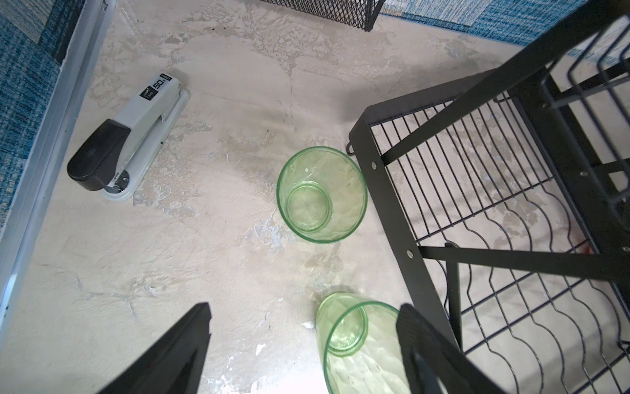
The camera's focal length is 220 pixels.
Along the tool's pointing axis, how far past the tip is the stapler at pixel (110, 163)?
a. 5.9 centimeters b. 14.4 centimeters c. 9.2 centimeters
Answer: b.
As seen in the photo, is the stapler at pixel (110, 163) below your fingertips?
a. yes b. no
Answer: b.
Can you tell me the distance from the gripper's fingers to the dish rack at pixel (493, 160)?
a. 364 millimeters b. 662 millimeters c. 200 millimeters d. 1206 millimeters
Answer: a.
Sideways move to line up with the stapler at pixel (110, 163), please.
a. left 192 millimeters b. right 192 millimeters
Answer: a.
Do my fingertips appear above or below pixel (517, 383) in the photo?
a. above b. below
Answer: a.
